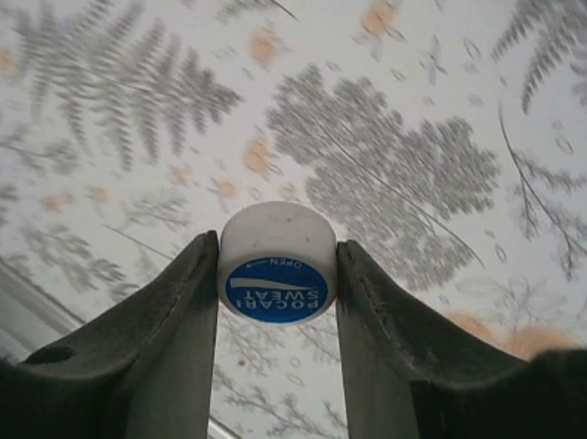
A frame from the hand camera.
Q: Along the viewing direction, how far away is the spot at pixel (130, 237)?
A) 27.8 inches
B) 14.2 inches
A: B
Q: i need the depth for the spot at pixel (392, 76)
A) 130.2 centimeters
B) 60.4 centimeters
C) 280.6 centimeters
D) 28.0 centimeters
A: D
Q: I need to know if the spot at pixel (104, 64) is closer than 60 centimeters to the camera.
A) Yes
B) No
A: A
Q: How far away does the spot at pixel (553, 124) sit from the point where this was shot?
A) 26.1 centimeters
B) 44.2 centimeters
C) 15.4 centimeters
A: A
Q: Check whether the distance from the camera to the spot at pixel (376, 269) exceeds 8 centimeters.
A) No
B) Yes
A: B
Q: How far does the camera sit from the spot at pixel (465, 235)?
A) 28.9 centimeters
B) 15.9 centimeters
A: A
